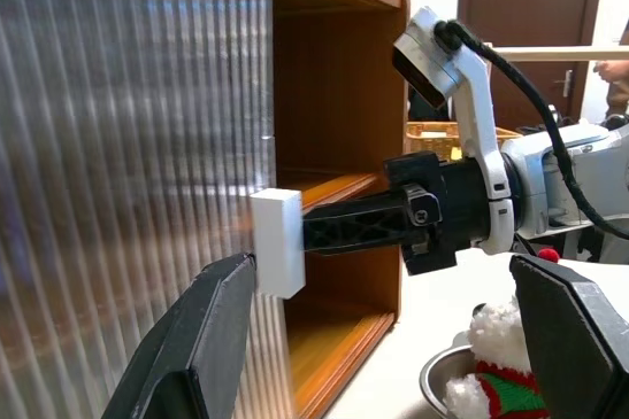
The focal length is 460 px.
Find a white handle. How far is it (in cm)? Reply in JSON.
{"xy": [277, 241], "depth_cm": 21.3}
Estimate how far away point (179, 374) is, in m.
0.07
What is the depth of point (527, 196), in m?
0.25
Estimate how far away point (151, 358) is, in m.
0.07
